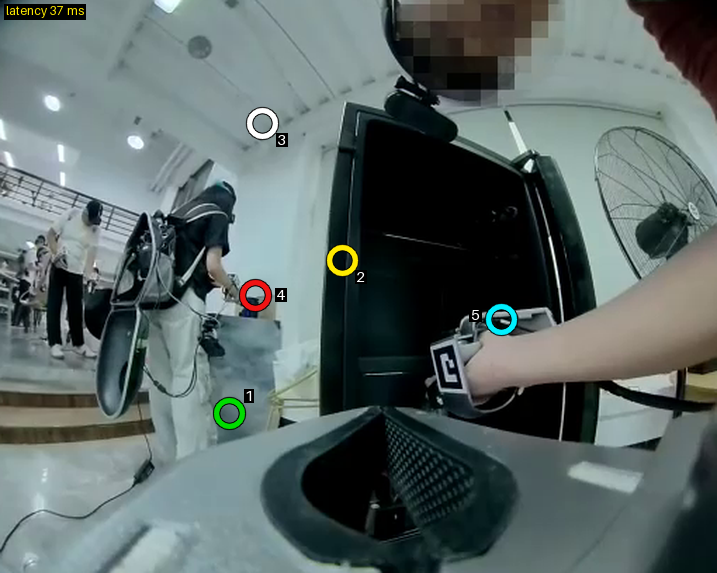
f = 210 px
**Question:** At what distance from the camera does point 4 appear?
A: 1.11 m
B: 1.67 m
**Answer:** B

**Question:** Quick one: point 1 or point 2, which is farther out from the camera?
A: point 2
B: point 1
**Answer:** B

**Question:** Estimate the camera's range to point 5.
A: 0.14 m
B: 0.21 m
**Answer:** B

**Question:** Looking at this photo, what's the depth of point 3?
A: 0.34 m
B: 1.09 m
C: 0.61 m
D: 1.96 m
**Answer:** D

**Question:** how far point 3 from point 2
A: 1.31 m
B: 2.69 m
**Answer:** B

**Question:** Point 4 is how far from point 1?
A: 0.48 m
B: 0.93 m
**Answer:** B

